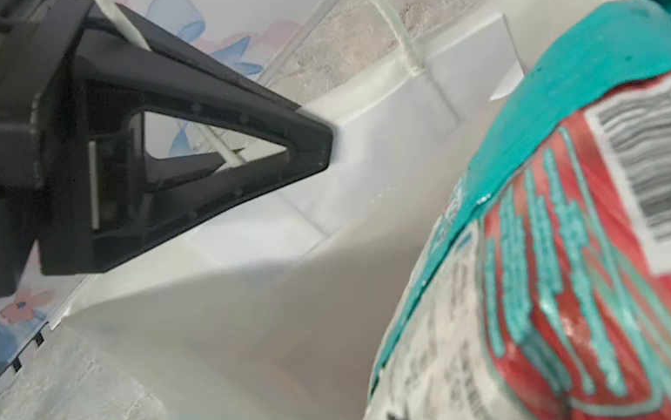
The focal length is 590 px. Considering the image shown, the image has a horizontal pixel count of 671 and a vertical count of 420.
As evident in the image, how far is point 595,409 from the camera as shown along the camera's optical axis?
6.7 centimetres

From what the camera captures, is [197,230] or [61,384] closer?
[197,230]

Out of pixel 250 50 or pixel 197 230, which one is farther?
pixel 250 50

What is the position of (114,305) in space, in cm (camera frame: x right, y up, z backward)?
(-7.3, -2.8, -22.3)

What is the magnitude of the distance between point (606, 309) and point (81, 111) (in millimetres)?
142

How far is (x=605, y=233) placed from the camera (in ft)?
0.227

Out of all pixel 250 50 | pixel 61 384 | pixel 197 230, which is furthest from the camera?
pixel 250 50

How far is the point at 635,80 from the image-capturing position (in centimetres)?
8.0

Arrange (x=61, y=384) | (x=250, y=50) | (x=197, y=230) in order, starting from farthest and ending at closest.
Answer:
(x=250, y=50) > (x=61, y=384) > (x=197, y=230)

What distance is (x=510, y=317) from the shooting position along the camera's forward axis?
7.5 centimetres

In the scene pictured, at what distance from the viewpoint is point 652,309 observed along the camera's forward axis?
0.062 meters

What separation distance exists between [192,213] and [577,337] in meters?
0.151

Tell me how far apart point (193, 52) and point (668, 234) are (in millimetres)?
156

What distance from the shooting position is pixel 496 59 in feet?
0.639

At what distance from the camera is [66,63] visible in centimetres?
16.1

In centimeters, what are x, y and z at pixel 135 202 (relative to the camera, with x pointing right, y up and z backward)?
(-6.0, 0.4, -19.5)

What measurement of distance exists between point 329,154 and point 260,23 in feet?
1.616

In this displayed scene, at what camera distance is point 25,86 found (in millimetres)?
145

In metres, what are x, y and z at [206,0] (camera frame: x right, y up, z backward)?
(-0.128, 0.202, -0.605)

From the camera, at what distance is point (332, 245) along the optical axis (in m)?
0.238

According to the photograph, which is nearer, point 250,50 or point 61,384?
point 61,384

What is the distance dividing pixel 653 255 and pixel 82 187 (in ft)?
0.508

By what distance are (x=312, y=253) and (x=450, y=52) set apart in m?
0.092
